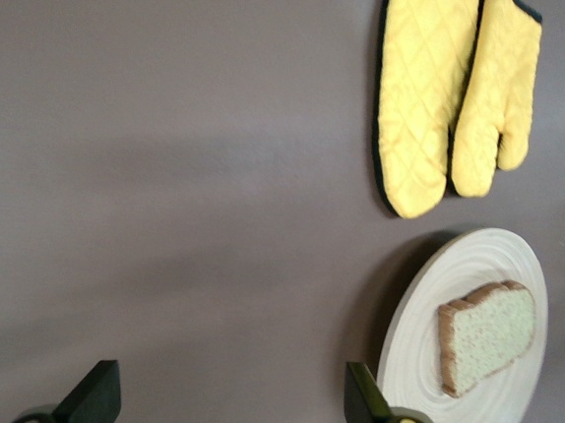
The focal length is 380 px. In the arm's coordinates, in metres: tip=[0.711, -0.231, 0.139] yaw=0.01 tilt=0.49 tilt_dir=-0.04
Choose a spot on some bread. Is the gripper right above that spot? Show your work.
Bread: at (485, 327)
Going straight down, the gripper lands at: (153, 305)
Gap right in the picture: about 0.371 m
Gap up in the picture: about -0.075 m
Picture right, in the arm's axes = (cos(yaw), sin(yaw)) = (cos(0.01), sin(0.01)) = (1.000, 0.010)
Picture up, in the arm's axes = (-sin(yaw), cos(yaw)) = (-0.010, 1.000)
Move = gap right * picture right + gap up * picture up = 0.371 * (1.000, 0.010) + (-0.075) * (-0.010, 1.000) = (0.372, -0.071) m
Target = tip + move = (0.711, -0.231) + (0.372, -0.071) = (1.083, -0.302) m
Length of the move = sqrt(0.372^2 + (-0.071)^2) = 0.379 m
Lined up (within 0.02 m)? 0.379 >= 0.02, so no
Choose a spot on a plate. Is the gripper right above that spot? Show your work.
Plate: at (490, 255)
Going straight down, the gripper lands at: (153, 305)
Gap right in the picture: about 0.382 m
Gap up in the picture: about 0.008 m
Picture right, in the arm's axes = (cos(yaw), sin(yaw)) = (cos(0.01), sin(0.01)) = (1.000, 0.010)
Picture up, in the arm's axes = (-sin(yaw), cos(yaw)) = (-0.010, 1.000)
Move = gap right * picture right + gap up * picture up = 0.382 * (1.000, 0.010) + 0.008 * (-0.010, 1.000) = (0.382, 0.012) m
Target = tip + move = (0.711, -0.231) + (0.382, 0.012) = (1.093, -0.219) m
Length of the move = sqrt(0.382^2 + 0.012^2) = 0.382 m
Lined up (within 0.02 m)? 0.382 >= 0.02, so no
